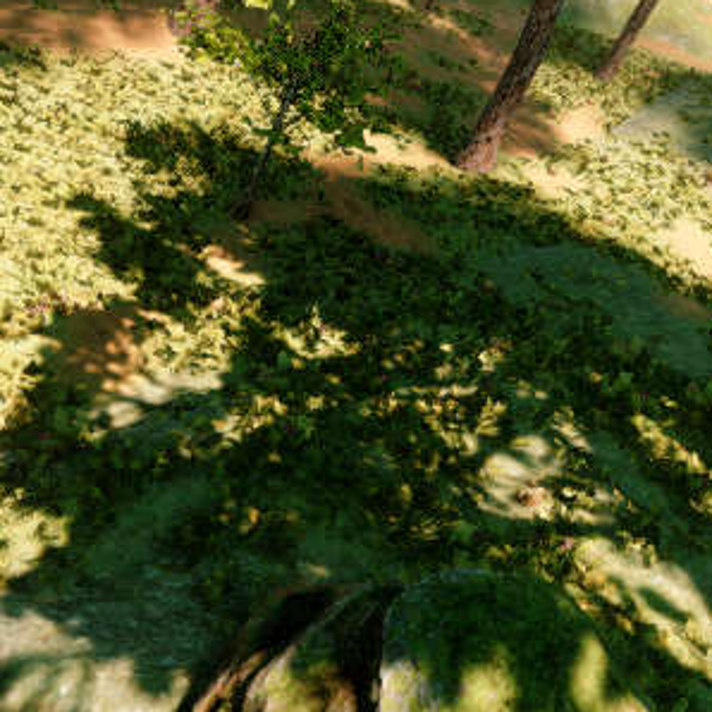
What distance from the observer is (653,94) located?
99.8 feet

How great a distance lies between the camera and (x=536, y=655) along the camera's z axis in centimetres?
482

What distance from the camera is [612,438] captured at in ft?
34.5

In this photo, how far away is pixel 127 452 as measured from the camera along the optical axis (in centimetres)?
912

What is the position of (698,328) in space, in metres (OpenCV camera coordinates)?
(6.37, -0.60, 14.25)

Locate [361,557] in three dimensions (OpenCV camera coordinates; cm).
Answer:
(7, 192, 810)

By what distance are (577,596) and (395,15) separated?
25.3m

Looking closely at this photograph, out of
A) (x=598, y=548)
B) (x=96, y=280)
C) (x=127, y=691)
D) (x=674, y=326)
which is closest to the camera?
(x=127, y=691)

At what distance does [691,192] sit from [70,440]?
19.9 m

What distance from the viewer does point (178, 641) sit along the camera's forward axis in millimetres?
6487

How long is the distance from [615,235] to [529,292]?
5421 mm

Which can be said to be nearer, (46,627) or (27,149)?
(46,627)

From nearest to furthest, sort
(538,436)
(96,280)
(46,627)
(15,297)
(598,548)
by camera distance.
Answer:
(46,627) → (598,548) → (538,436) → (15,297) → (96,280)

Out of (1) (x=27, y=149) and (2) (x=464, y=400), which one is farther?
(1) (x=27, y=149)

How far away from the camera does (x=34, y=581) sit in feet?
25.0

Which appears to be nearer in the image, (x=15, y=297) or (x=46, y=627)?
(x=46, y=627)

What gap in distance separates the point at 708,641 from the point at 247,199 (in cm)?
1100

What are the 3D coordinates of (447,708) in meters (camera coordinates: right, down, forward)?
(0.51, 1.87, 4.61)

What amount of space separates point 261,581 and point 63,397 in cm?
516

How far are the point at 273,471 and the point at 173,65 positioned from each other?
14190 millimetres

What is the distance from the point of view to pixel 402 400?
11747mm

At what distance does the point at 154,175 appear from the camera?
15.6m

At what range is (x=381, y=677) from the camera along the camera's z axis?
4693 millimetres
